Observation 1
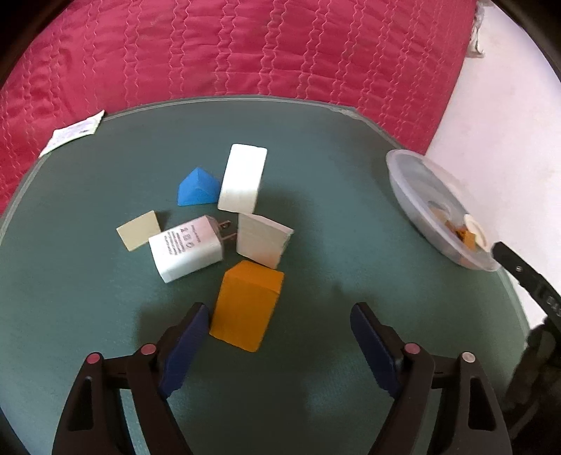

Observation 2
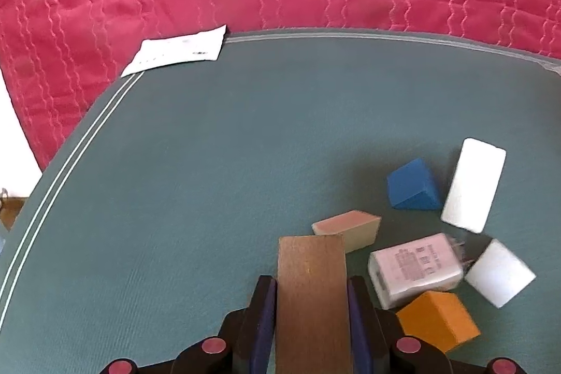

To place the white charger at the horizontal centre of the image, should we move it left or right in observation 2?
left

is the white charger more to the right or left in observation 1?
left

